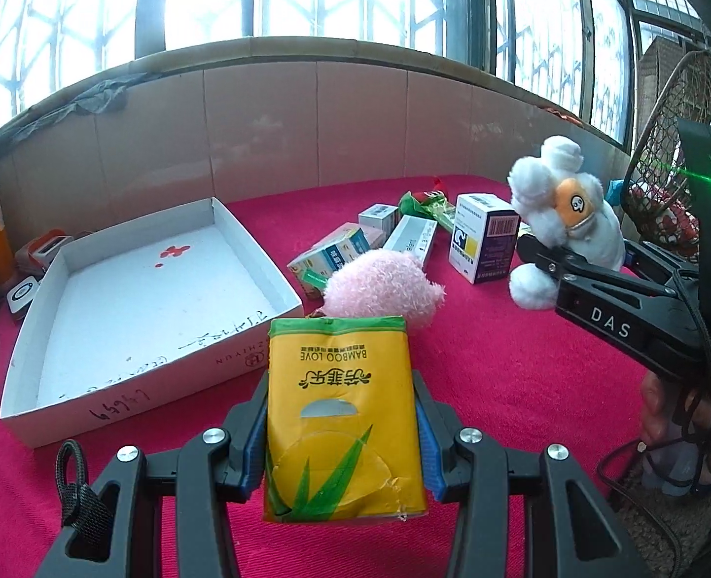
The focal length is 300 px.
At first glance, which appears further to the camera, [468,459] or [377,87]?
[377,87]

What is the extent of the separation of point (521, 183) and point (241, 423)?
16.5cm

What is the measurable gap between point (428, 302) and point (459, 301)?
99 millimetres

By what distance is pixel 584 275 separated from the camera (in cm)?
11.9

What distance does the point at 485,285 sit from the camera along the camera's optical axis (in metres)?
0.30

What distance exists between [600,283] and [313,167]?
52.5 centimetres

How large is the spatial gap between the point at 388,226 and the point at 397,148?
0.33 m

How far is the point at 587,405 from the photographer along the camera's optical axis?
17.0cm

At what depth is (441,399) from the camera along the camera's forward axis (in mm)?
185

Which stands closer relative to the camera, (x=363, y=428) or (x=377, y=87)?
(x=363, y=428)

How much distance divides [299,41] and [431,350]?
56.9cm

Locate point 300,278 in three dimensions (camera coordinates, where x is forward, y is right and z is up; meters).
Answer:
(0.261, -0.048, 0.009)

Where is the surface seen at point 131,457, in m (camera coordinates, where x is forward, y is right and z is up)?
(0.056, -0.061, -0.046)

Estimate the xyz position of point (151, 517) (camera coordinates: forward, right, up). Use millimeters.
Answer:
(49, -53, -60)

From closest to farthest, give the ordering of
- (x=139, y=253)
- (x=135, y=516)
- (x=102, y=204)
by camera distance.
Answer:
(x=135, y=516), (x=139, y=253), (x=102, y=204)

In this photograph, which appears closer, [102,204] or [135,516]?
[135,516]

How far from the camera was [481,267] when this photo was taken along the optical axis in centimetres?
28.8

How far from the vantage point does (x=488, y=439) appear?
0.07 metres

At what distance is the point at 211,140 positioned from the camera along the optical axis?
42.6 centimetres

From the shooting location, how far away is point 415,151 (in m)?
0.62

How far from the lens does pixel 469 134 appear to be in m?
0.66

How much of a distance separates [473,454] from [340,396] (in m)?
0.04

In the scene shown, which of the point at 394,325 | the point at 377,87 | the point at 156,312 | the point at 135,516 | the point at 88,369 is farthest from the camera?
the point at 377,87
